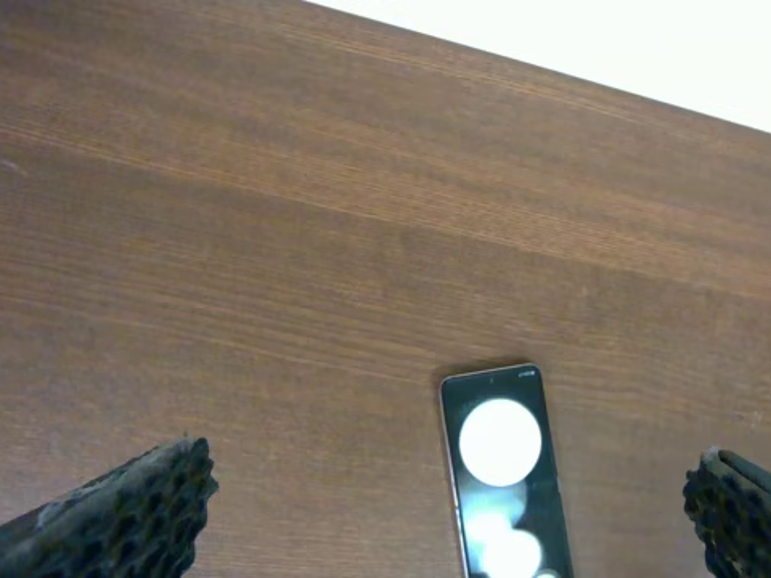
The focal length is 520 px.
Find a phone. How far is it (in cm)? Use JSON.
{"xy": [509, 512], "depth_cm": 34.3}
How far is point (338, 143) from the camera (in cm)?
36.4
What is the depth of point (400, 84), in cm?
38.0
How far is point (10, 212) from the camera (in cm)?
31.4
